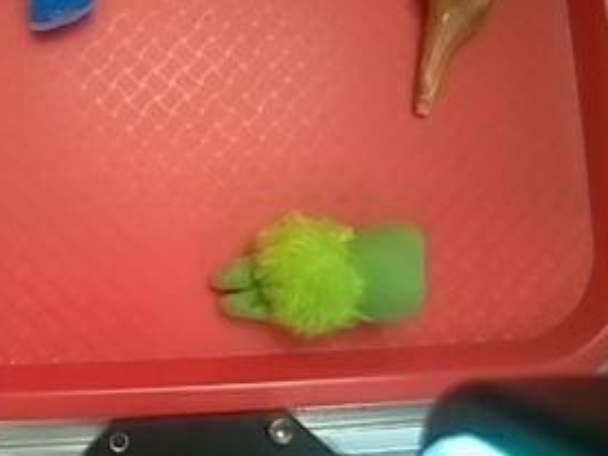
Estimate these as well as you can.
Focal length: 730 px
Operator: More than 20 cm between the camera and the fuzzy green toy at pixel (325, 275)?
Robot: Yes
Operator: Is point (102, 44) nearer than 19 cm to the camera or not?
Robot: No
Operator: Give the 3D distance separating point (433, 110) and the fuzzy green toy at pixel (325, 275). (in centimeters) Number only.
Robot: 8.8
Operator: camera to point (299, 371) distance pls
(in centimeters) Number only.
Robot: 27.6
